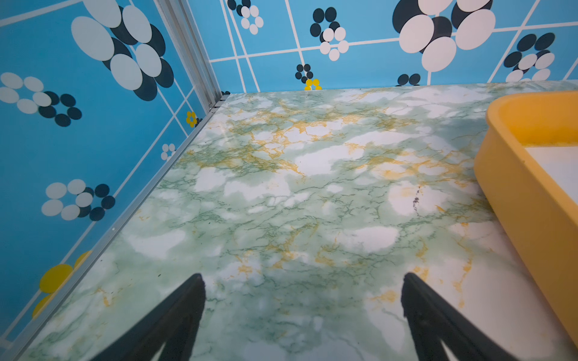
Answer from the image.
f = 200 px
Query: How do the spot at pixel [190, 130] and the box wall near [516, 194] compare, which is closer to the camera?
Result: The box wall near [516, 194]
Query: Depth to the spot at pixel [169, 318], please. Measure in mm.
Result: 72 millimeters
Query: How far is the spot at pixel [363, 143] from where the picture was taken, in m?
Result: 0.282 meters
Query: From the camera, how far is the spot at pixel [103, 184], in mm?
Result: 260 millimeters
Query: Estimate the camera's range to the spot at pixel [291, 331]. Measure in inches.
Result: 5.9 inches
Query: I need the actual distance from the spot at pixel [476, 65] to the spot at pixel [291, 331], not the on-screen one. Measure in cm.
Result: 48.3 centimeters
